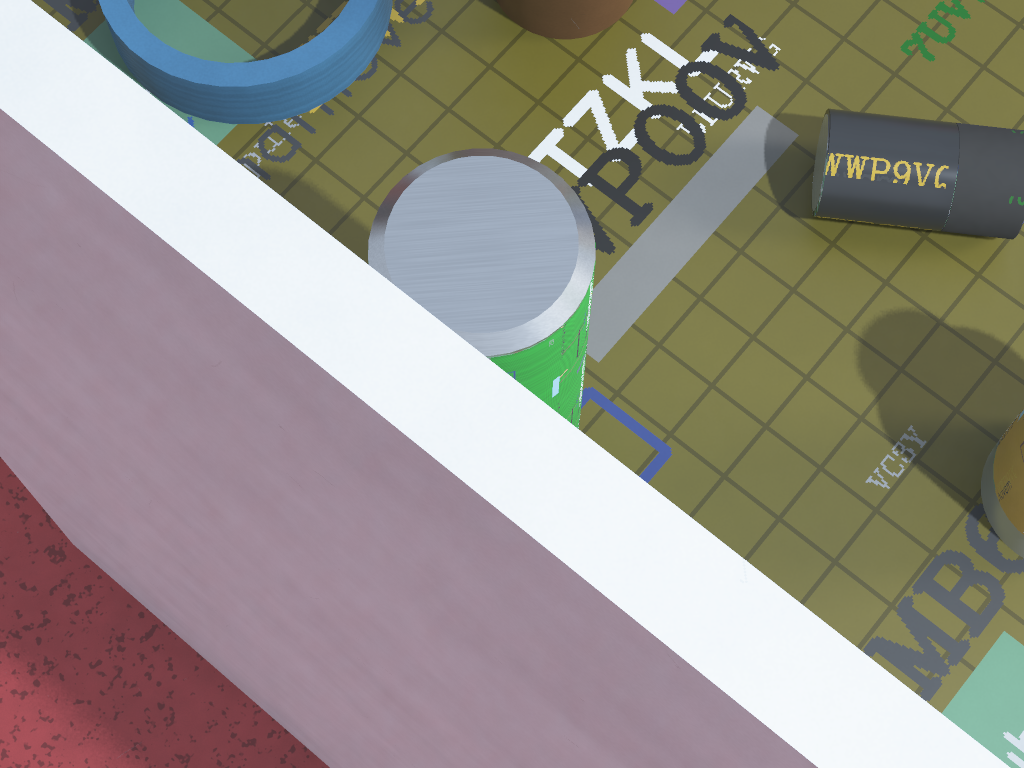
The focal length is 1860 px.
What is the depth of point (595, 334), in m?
0.566
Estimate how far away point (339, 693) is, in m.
0.775
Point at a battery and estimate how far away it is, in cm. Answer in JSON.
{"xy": [919, 174], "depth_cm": 55.0}
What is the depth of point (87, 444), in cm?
70.1
